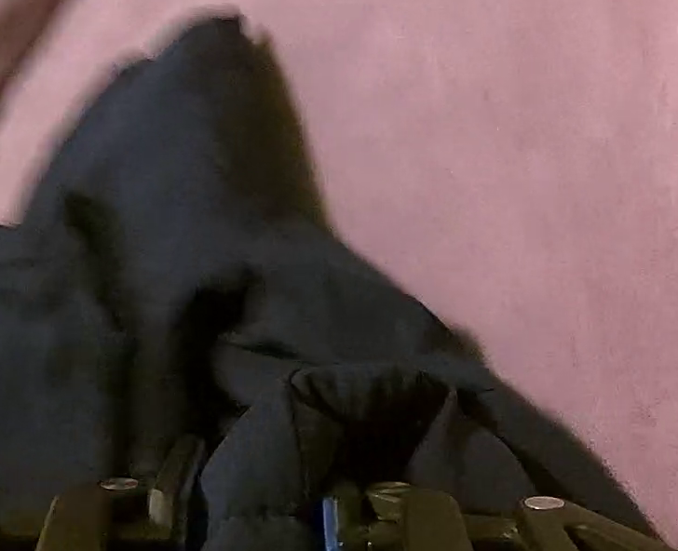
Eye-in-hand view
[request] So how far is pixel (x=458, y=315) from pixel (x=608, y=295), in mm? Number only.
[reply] 46
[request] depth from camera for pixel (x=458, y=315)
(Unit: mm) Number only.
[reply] 199
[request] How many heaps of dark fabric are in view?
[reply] There is one heap of dark fabric.
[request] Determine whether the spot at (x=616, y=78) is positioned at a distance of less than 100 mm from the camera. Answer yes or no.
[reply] no
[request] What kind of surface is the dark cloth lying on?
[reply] A plain pink surface.
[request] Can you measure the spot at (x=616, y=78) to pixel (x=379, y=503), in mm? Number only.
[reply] 155
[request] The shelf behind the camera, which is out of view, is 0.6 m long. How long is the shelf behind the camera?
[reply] 0.6 m
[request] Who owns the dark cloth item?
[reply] Can't tell from the photo.
